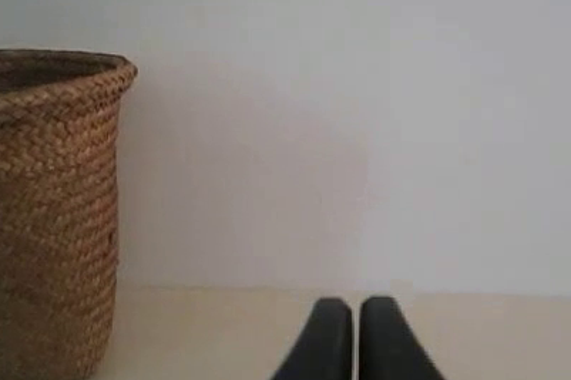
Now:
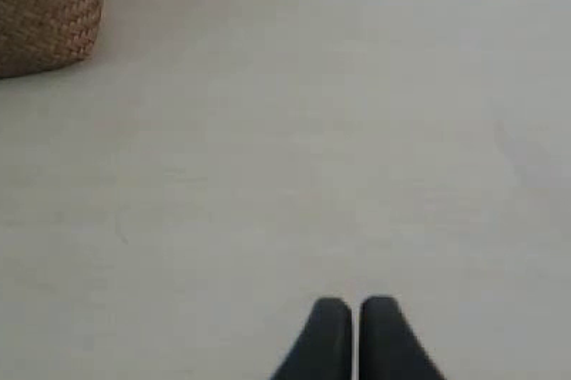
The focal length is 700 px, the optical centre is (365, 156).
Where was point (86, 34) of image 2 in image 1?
[94, 354]
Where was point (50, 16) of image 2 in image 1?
[65, 340]
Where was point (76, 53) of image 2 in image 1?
[83, 372]
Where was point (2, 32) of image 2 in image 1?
[18, 357]
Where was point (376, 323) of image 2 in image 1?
on the gripper
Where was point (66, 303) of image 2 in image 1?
out of view
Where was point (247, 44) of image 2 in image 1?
[245, 356]
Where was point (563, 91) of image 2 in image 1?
out of view
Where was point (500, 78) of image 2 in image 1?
out of view
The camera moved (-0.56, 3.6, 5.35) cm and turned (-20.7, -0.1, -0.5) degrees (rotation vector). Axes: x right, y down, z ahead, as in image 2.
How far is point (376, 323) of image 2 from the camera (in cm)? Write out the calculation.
In image 1: it moves with the camera, so can't triangulate
Depth by eye: about 10.4 cm
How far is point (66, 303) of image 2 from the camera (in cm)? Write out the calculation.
In image 1: out of view, so can't triangulate
Depth by eye: about 33.9 cm
